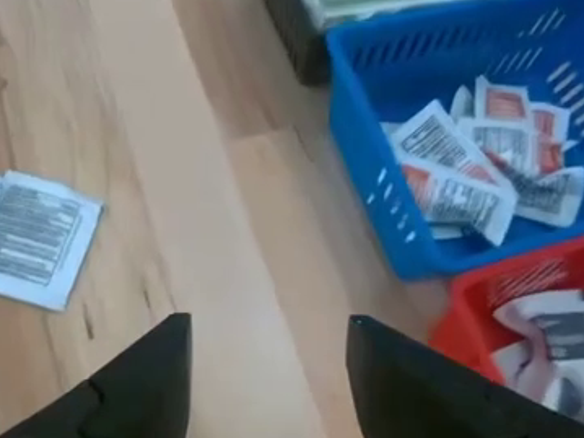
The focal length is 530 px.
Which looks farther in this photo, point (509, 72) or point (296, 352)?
point (509, 72)

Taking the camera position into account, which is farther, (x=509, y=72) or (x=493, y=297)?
(x=509, y=72)

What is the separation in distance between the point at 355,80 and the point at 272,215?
0.233 ft

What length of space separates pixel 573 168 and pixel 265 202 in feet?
0.480

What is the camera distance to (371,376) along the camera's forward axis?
0.308 ft

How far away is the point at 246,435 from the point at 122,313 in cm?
7.1

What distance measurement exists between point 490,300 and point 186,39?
7.73 inches

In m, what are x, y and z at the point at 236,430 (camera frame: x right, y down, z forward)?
(-0.022, 0.085, 0.208)

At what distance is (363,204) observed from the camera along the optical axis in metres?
0.261

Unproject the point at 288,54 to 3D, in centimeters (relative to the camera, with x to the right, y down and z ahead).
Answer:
(-0.3, -8.5, 28.4)

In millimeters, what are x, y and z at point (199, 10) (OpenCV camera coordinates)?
(-52, -115, 294)

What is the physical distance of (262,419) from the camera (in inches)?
8.35

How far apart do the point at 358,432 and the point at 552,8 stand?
0.215 meters

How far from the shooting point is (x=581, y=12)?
0.280m

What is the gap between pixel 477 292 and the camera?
0.205 meters

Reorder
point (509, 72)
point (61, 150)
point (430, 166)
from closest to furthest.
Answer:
point (61, 150), point (430, 166), point (509, 72)

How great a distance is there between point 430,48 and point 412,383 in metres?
0.211

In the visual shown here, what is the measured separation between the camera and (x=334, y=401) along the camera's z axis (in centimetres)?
22.2

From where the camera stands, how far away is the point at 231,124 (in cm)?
26.7

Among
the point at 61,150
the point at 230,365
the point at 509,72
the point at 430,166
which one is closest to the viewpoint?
the point at 230,365

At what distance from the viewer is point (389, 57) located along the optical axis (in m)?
0.252

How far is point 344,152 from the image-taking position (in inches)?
10.41

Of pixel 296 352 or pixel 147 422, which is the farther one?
pixel 296 352
